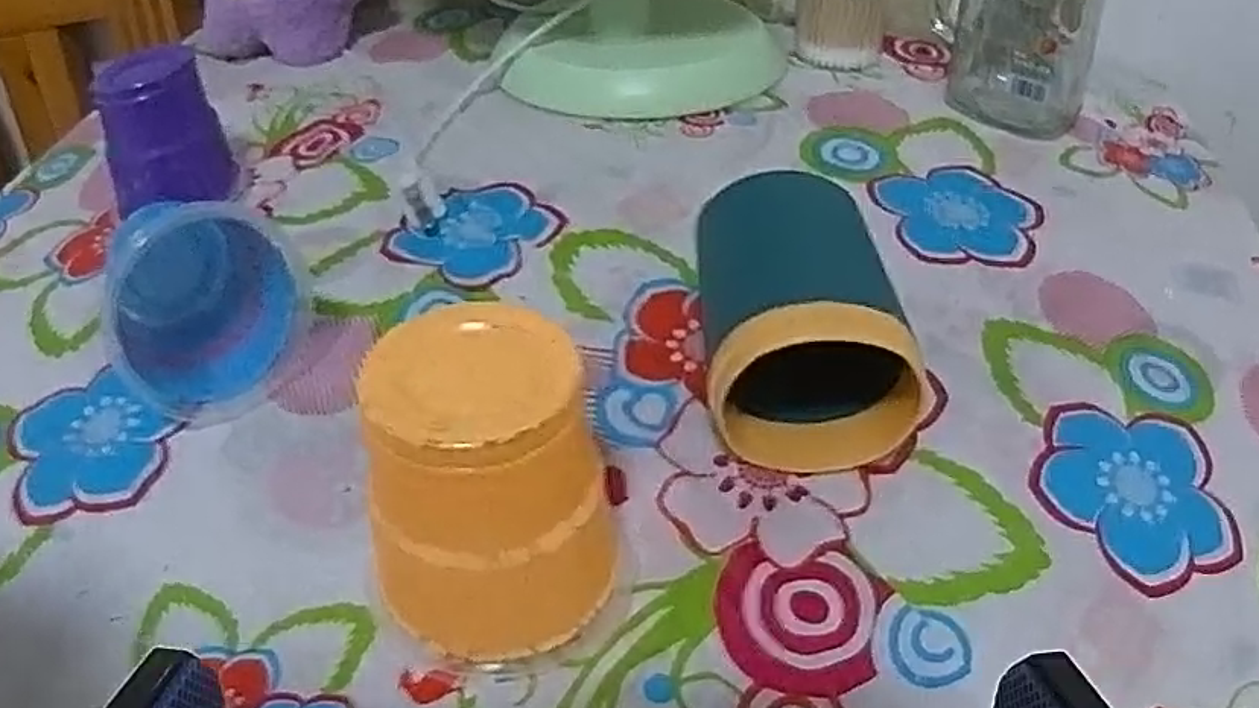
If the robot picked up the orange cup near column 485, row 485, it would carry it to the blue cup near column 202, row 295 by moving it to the left in the frame.
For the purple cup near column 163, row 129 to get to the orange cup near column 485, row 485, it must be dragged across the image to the right.
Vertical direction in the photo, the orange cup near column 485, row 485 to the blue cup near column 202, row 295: up.
